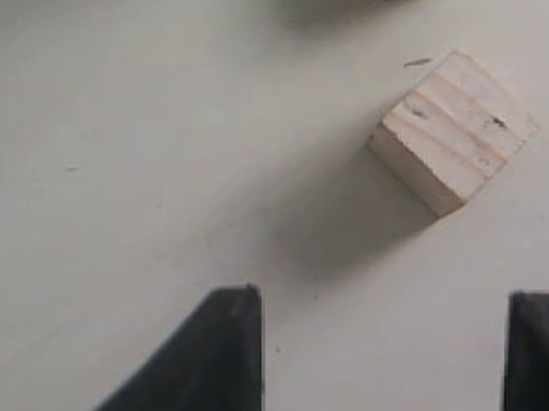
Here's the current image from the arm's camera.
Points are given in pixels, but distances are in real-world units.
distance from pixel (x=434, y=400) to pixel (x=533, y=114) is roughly 0.14 m
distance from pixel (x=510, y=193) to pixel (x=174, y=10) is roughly 0.18 m
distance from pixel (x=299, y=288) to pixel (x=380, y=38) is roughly 0.12 m
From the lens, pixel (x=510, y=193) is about 0.42 m away.
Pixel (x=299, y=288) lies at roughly 0.41 m from the camera.
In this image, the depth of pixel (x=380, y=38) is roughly 0.43 m.
